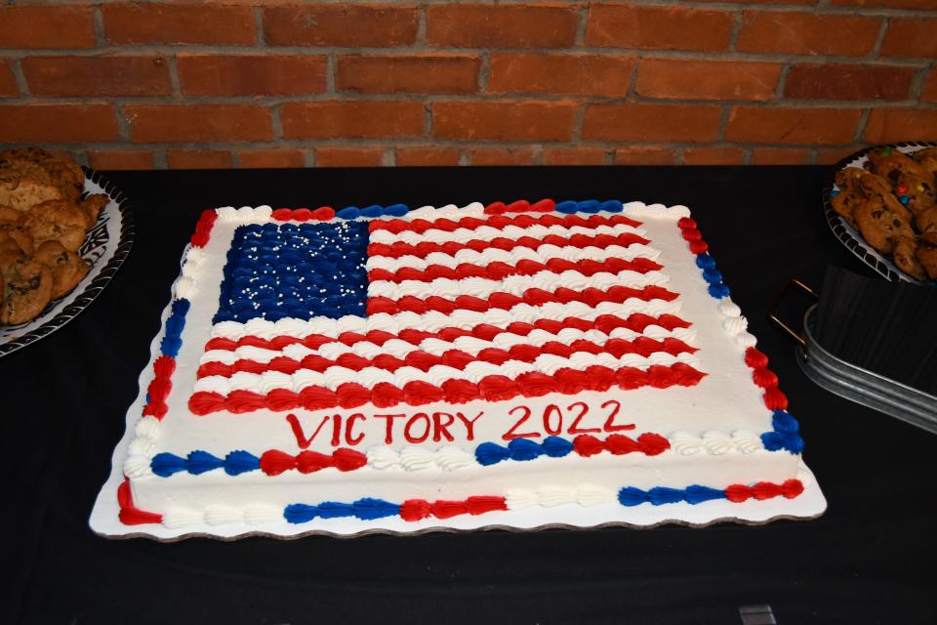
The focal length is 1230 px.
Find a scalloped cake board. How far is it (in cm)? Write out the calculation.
Pixel: (453, 524)
Edge pixels: (96, 501), (822, 513)
Span in pixels = sqrt((822 - 96)**2 + (513 - 501)**2) = 726 px
Actual span ~ 66.8 cm
Depth = focal length * actual span / span in pixels = 1230 * 66.8 / 726 = 113.2 cm
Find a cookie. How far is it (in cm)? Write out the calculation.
Pixel: (57, 224)
Edge pixels: (26, 216), (84, 229)
Span in pixels = sqrt((84 - 26)**2 + (229 - 216)**2) = 59 px
Actual span ~ 6.4 cm
Depth = focal length * actual span / span in pixels = 1230 * 6.4 / 59 = 133.4 cm
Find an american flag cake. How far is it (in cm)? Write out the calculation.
Pixel: (452, 375)
Edge pixels: (144, 380), (769, 370)
Span in pixels = sqrt((769 - 144)**2 + (380 - 370)**2) = 625 px
Actual span ~ 60.6 cm
Depth = focal length * actual span / span in pixels = 1230 * 60.6 / 625 = 119.3 cm
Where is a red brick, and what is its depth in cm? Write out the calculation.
Pixel: (340, 25)
Edge pixels: (264, 25), (416, 25)
Span in pixels = 416 - 264 = 152 px
Actual span ~ 18.8 cm
Depth = focal length * actual span / span in pixels = 1230 * 18.8 / 152 = 152.1 cm
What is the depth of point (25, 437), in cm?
120.0
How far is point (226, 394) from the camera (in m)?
1.18
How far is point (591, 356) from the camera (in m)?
1.22
